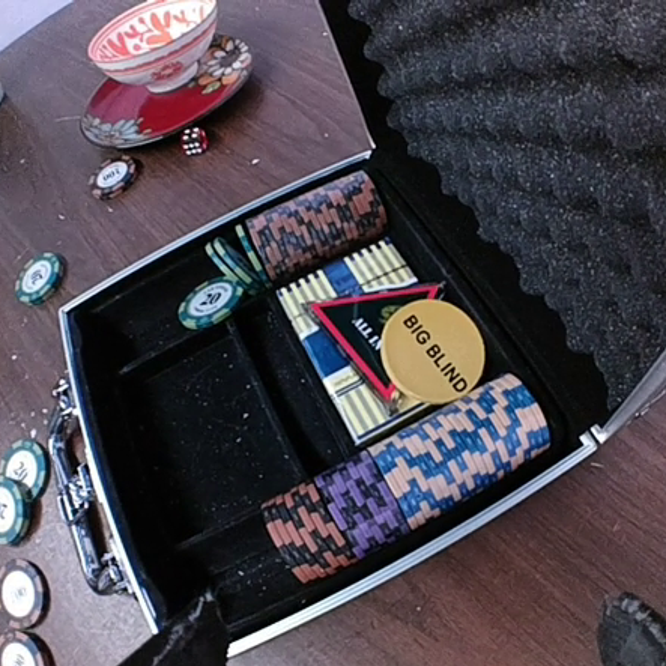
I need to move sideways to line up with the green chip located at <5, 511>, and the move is 22.7 cm to the left.
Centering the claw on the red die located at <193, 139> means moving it 15.6 cm to the left and 10.2 cm up.
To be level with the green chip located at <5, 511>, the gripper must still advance 10.0 cm.
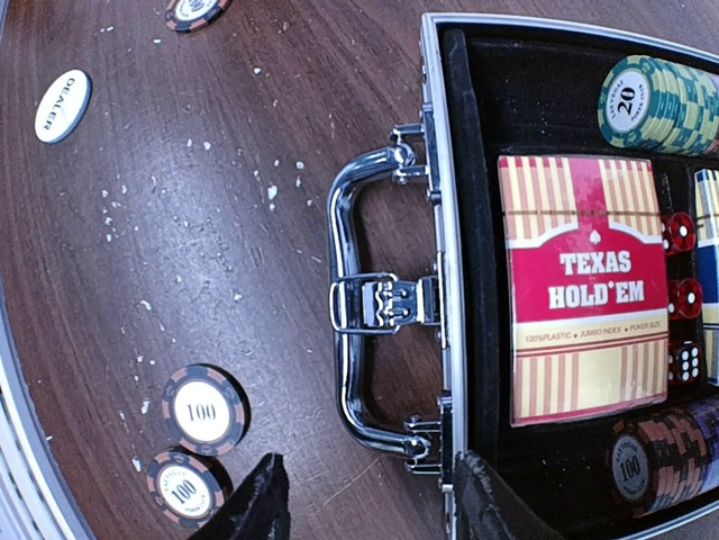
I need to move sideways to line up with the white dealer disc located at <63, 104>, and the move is 17.9 cm to the left.
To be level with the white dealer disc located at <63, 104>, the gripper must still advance 12.3 cm.
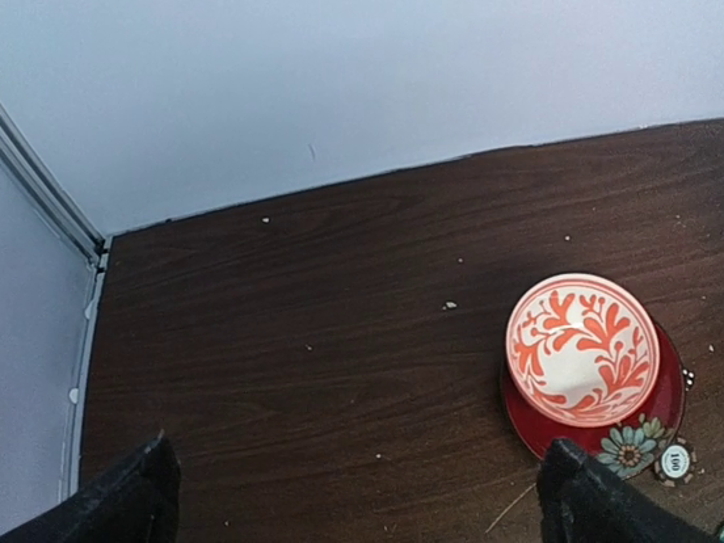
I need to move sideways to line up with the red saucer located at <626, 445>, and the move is 20.3 cm to the right.
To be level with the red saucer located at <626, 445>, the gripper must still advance 11.7 cm.
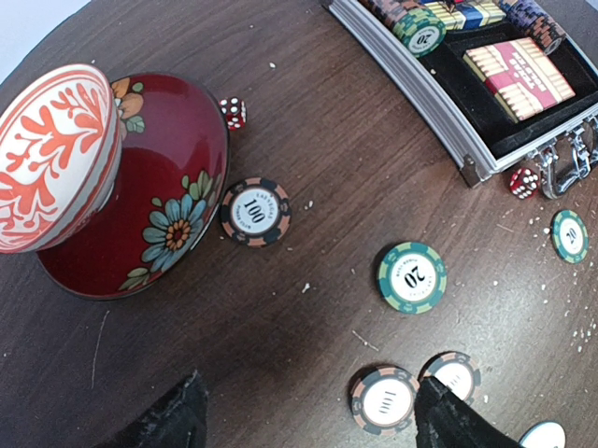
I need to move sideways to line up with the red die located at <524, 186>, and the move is 14.1 cm to the right.
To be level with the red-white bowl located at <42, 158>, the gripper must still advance 5.4 cm.
